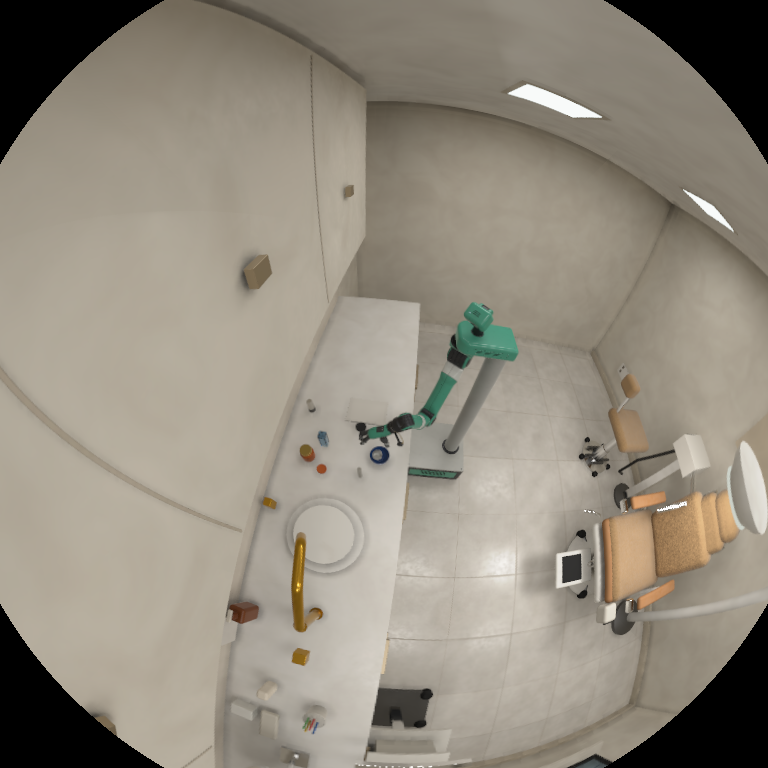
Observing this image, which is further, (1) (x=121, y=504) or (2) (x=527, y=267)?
(2) (x=527, y=267)

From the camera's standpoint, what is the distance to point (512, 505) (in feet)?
7.213

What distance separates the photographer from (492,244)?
8.781ft

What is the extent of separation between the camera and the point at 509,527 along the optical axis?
2.064m

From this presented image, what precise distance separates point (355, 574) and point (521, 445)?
88.05 inches

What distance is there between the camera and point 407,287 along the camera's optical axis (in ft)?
11.019

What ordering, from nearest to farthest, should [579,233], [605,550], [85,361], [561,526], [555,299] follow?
[85,361], [605,550], [561,526], [579,233], [555,299]

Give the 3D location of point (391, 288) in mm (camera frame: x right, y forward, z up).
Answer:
(100, 3404, 1274)

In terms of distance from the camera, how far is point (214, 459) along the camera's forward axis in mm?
528

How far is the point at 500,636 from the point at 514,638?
0.501ft

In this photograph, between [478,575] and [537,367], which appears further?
[537,367]

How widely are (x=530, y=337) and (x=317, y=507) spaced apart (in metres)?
3.791

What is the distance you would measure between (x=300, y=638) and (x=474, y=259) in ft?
12.415

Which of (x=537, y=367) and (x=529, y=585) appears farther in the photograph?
(x=537, y=367)

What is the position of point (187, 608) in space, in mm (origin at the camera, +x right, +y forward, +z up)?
(-454, 335, -519)

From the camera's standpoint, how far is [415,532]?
2.073m

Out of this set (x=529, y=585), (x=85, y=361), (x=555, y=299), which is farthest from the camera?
(x=555, y=299)

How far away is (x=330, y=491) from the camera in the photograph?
1409mm

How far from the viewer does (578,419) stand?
9.194ft

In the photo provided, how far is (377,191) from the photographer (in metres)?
2.386

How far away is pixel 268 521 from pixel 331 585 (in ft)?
1.637

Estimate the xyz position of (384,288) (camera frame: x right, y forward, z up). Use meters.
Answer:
(0.007, 3.417, 1.279)

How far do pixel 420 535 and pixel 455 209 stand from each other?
10.826ft
